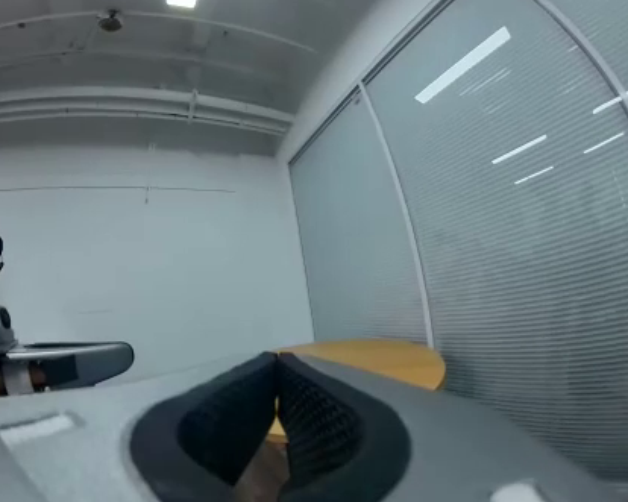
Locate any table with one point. (x=376, y=361)
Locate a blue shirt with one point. Not visible
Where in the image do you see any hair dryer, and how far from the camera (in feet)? No hair dryer in this image
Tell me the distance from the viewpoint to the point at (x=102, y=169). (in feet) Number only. 4.9
